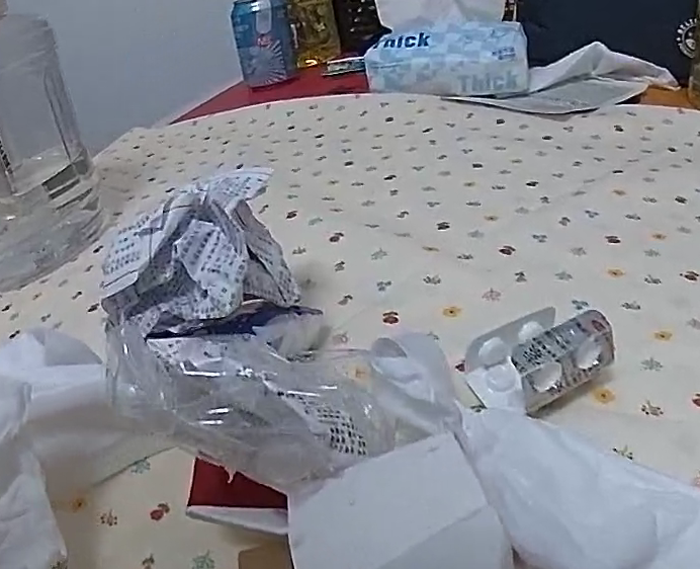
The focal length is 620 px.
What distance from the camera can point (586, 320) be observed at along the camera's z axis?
19.5 centimetres

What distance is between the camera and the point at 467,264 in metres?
0.291

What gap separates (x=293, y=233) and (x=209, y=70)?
89.6cm

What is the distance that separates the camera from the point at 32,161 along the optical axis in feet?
1.234

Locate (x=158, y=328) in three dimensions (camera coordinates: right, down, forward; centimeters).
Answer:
(-6.9, 1.3, 21.8)

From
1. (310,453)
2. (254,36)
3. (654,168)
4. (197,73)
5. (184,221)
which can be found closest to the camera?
(310,453)

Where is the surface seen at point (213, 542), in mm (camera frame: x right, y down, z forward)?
(-46, 79, 183)

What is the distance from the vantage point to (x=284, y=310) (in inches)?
9.16

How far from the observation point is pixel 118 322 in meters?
0.222

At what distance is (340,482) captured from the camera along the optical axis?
0.143 m

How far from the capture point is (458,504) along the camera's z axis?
0.119m

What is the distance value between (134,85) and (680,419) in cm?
124.8

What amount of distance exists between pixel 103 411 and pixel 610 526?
167mm

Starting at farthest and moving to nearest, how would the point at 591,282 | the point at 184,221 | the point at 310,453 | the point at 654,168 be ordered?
the point at 654,168, the point at 591,282, the point at 184,221, the point at 310,453

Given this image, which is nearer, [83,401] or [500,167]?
[83,401]

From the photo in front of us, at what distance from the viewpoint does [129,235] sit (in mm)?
220

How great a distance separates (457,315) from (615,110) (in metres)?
0.297

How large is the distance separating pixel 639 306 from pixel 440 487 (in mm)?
166

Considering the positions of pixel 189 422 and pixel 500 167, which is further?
pixel 500 167

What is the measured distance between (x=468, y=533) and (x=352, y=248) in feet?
0.717

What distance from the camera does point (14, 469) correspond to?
0.579ft

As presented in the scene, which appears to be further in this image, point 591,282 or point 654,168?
point 654,168

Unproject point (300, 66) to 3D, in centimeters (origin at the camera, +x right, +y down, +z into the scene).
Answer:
(-7.1, -29.0, 78.5)
